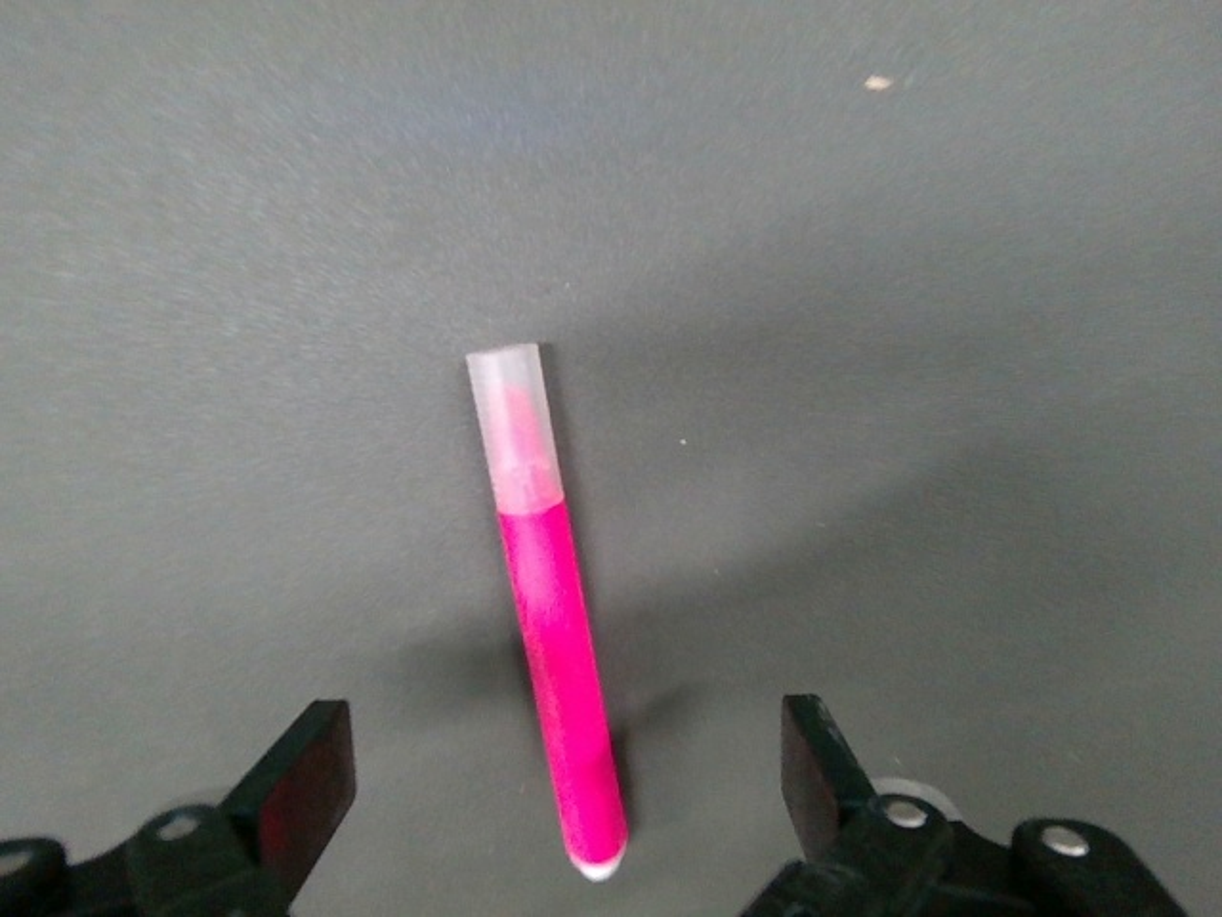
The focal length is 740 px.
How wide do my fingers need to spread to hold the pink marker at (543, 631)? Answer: The true width of the pink marker at (543, 631) is 1.5 cm.
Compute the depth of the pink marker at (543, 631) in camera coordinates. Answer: Measured from the camera, the pink marker at (543, 631) is 17.0 cm away.
